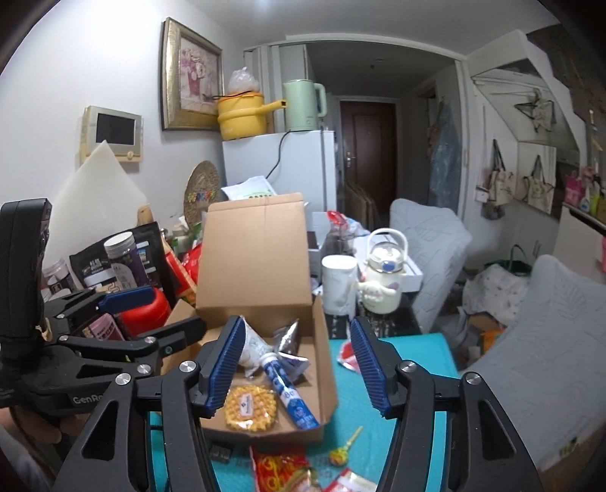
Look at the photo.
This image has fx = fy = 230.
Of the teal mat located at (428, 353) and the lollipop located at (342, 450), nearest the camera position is the lollipop.
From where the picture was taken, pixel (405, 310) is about 0.53 metres away.
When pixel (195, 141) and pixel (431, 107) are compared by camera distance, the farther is pixel (431, 107).
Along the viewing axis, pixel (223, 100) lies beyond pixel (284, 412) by 0.50 metres.
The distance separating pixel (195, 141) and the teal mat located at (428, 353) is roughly 1.09 metres.
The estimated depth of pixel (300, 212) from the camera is 0.50 metres.
